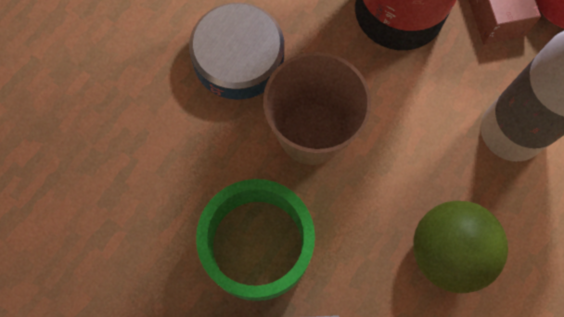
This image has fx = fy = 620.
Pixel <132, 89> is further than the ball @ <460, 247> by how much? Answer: 11.1 centimetres
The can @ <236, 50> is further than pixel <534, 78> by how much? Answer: 10.0 centimetres
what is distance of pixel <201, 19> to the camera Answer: 55.4 centimetres
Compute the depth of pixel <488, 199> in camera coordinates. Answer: 54.4 centimetres
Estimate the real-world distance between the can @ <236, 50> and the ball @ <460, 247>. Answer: 25.2 centimetres
